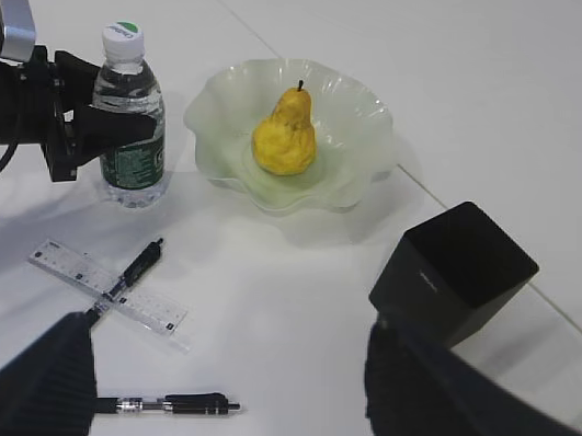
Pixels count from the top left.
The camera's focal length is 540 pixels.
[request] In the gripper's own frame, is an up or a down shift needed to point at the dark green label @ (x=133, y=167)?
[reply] down
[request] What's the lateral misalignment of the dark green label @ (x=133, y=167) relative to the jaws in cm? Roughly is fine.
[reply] left: 8 cm
